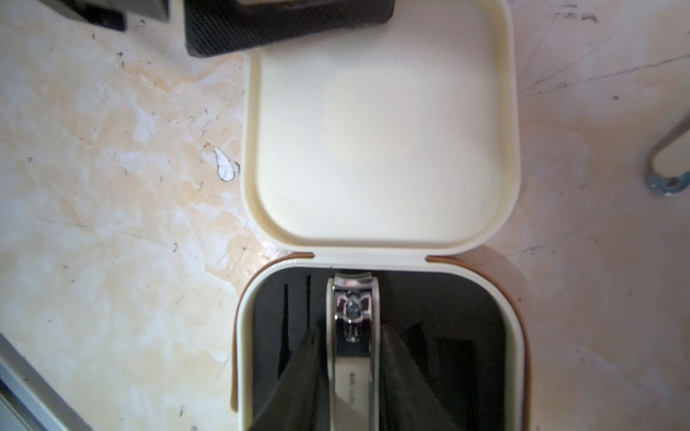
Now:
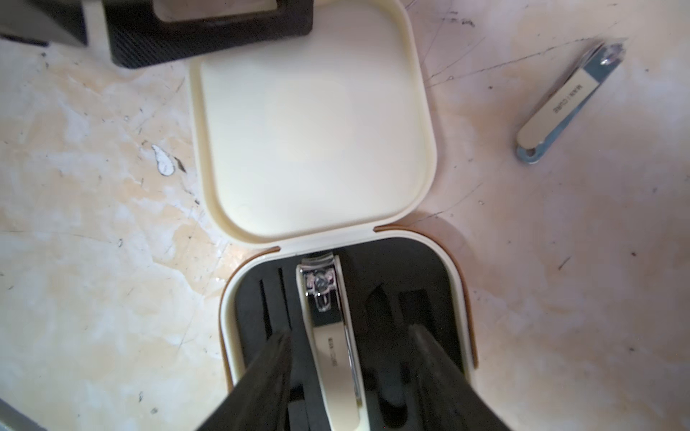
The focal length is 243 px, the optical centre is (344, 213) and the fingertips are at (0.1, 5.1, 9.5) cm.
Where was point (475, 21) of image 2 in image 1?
[600, 16]
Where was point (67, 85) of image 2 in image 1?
[138, 84]
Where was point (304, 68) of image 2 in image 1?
[378, 63]
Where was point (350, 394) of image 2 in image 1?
out of view
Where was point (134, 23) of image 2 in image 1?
[211, 5]
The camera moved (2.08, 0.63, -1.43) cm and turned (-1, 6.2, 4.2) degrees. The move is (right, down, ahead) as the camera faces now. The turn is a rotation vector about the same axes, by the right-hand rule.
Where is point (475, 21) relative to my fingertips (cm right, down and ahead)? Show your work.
Same point in image 1: (600, 16)
Lens distortion: small
Without the rotation = (600, 16) rotated by (1, -6.2, -4.2) degrees = (540, 12)
Parallax in x = 540 - 475 = 65 px
Pixels from centre = 540 - 344 = 196 px
Depth = (focal length · move right - pixels from centre · move ahead) / parallax = (243 · 2.08 - 196 · (-1.43)) / 65 = (505.44 - (-280.28)) / 65 = 785.72 / 65 = 12.1 cm
Right of the camera ≈ 6.6 cm
Down from the camera ≈ -8.9 cm
Offset = (right, down, depth) - fingertips = (6.6, -8.9, 12.1) - (0.1, 5.1, 9.5) = (6.5, -14.0, 2.6) cm
Would the fingertips close on that exact spot? no
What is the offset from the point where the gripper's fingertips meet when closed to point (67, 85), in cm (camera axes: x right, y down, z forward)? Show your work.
Same point in image 1: (138, 84)
Lens distortion: small
Without the rotation = (138, 84) rotated by (1, -6.2, -4.2) degrees = (75, 82)
Parallax in x = 75 - 67 = 8 px, too small to triangulate
Depth by eye ≈ 12.8 cm
Right of the camera ≈ -14.7 cm
Down from the camera ≈ -6.3 cm
Offset = (right, down, depth) - fingertips = (-14.7, -6.3, 12.8) - (0.1, 5.1, 9.5) = (-14.8, -11.4, 3.3) cm
Would the fingertips close on that exact spot? no
